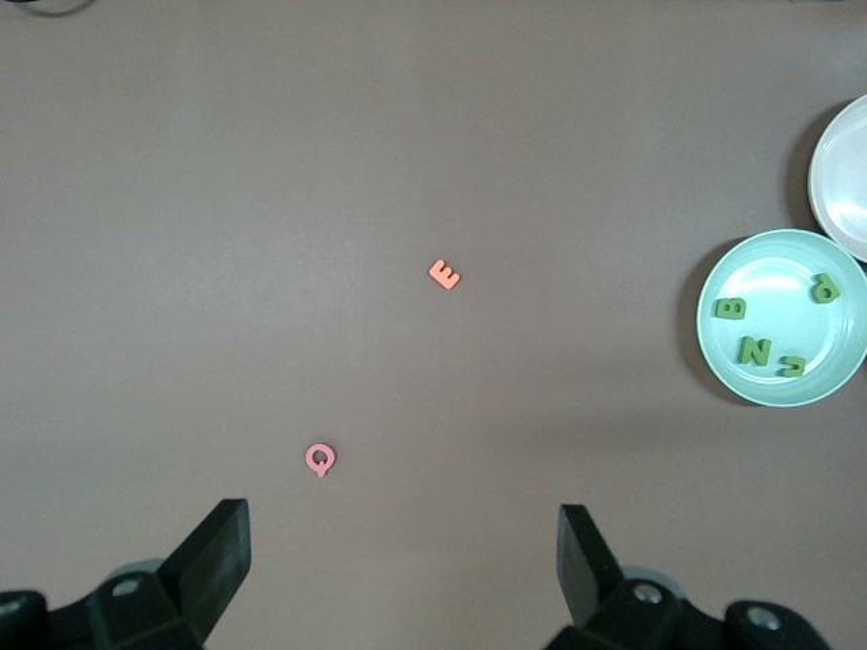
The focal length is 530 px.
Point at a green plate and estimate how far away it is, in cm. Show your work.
Position in the image: (778, 305)
Opposite edges: (781, 229), (781, 406)
Size in the image = 406 - 229 = 177 px
Real size: about 19.8 cm
Depth = focal length * real size / size in the image = 530 * 19.8 / 177 = 59.3 cm
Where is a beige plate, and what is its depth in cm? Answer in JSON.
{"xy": [847, 178], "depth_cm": 59.1}
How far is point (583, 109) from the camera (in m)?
0.598
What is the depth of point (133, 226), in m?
0.607
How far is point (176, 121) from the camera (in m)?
0.602
